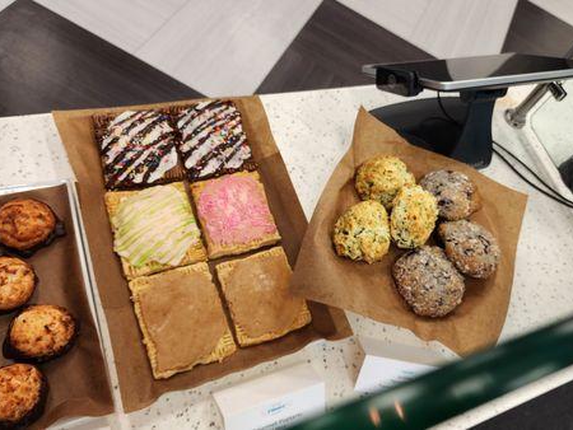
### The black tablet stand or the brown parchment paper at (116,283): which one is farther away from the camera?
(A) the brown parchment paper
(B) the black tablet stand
B

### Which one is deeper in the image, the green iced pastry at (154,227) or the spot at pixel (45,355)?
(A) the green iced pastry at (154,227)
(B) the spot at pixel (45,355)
A

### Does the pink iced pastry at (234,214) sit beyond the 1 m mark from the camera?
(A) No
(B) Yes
A

